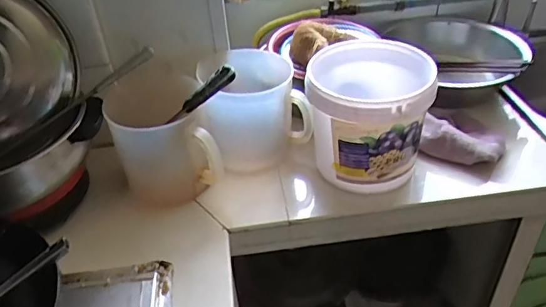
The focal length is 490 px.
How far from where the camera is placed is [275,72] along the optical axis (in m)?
0.909

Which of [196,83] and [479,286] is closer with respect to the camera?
[196,83]

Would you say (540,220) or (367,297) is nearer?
(540,220)

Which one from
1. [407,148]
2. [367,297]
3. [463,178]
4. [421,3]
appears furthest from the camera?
[367,297]

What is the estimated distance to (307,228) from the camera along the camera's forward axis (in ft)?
2.685

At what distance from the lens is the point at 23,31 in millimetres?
765

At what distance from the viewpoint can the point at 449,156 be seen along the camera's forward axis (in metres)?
0.874

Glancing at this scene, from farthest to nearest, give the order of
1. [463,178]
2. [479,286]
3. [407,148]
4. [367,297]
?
[367,297] > [479,286] > [463,178] > [407,148]

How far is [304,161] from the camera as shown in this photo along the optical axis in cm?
88.7

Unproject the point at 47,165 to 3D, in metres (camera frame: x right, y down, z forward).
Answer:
(-0.341, 0.018, 0.738)

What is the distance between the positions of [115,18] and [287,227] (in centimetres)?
45.4

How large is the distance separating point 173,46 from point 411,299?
91.6cm

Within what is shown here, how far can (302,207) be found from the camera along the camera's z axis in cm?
101.8

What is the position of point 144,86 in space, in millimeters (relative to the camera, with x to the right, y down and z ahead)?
(-241, -126, 919)

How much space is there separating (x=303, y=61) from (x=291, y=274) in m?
0.598

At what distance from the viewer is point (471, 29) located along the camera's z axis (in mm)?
1092

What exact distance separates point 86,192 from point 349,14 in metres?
0.653

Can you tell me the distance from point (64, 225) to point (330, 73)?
527 millimetres

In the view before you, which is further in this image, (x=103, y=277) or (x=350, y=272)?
(x=350, y=272)

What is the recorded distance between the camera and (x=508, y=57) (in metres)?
0.983

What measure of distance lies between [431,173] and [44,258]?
650mm

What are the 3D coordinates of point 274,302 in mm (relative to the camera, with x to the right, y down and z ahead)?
(4, 399, 1310)

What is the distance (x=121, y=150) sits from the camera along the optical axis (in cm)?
77.0
